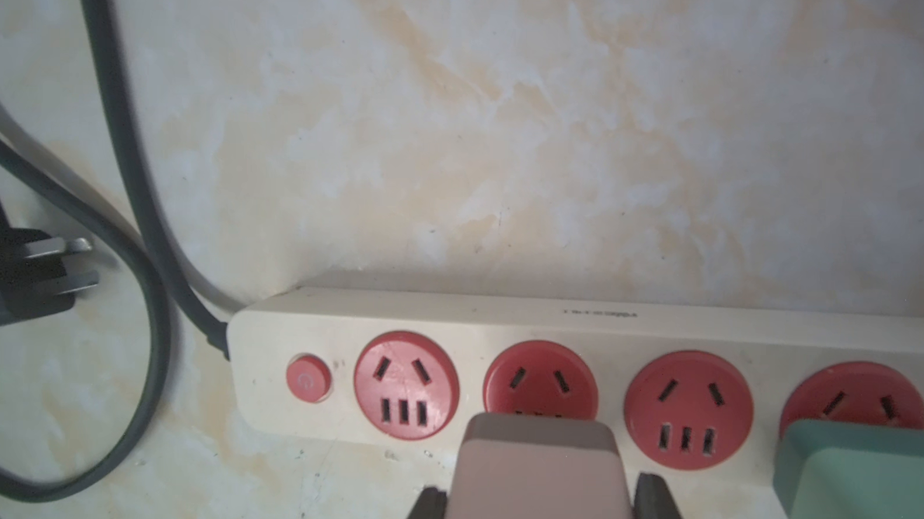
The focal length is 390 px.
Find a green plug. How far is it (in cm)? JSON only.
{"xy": [893, 499], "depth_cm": 8.9}
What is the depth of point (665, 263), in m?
0.14
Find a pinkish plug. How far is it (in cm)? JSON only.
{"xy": [532, 443], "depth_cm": 8.8}
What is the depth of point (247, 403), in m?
0.15
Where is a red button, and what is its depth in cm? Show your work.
Position in the image: (308, 378)
Endpoints: (293, 361), (324, 396)
Apparent size = sqrt((324 - 293)^2 + (396 - 361)^2) = 47 px
True size ≈ 1.6 cm
Depth = focal length * true size / apparent size = 390 * 1.6 / 47 = 13.3 cm
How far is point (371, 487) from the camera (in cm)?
18.3
